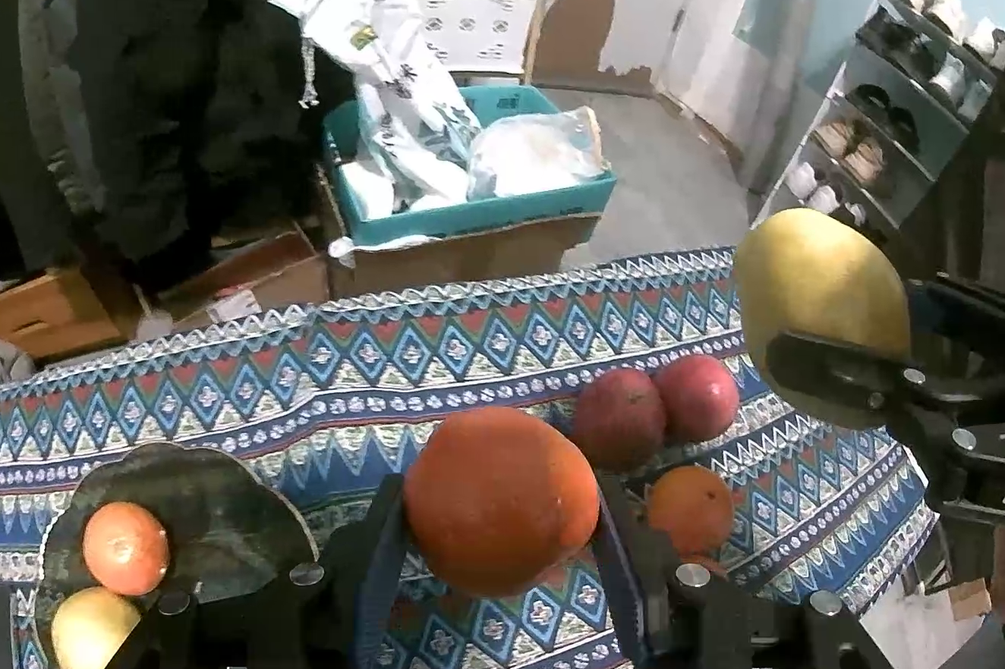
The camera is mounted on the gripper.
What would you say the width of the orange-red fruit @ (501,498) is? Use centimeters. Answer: About 4.0 cm
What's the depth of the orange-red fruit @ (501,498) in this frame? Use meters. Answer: About 0.091 m
